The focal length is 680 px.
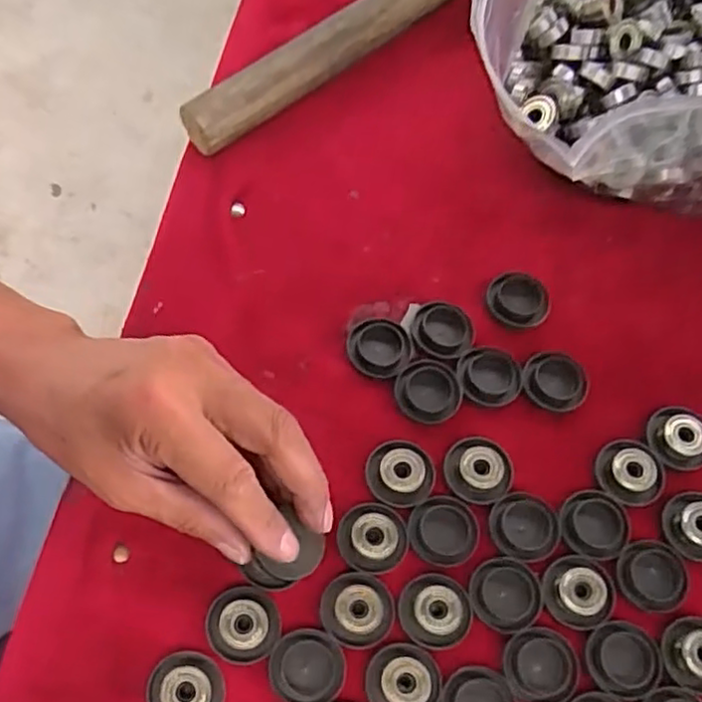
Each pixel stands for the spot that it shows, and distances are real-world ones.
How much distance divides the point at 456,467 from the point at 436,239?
13.0 centimetres

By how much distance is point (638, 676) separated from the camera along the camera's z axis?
0.981 feet

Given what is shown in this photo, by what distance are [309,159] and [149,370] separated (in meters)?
0.196

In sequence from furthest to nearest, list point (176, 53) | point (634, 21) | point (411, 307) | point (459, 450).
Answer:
point (176, 53) → point (634, 21) → point (411, 307) → point (459, 450)

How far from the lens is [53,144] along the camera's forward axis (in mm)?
1343

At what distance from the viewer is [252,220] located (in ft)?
1.298

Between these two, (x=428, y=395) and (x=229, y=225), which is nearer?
(x=428, y=395)

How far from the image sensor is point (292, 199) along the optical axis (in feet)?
1.305

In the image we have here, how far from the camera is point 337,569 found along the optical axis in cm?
30.7

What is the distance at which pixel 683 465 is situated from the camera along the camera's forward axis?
350 millimetres

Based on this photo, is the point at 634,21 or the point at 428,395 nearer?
the point at 428,395

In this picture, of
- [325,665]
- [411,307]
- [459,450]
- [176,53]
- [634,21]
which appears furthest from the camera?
[176,53]

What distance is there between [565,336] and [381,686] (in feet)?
0.666

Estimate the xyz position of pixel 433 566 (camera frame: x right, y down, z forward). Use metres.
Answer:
(0.038, 0.101, 0.313)

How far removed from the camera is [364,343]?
36.3 cm

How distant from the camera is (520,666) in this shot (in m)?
0.294

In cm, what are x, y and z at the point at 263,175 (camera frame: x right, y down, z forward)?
(-5.1, -9.7, 40.4)

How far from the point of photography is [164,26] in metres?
1.426

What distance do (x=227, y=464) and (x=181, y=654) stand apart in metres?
0.095

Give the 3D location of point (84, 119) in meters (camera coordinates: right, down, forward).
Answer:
(-0.524, -0.442, 1.364)

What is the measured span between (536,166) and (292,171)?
5.37 inches

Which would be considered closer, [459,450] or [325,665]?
[325,665]

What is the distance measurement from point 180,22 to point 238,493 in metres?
1.375
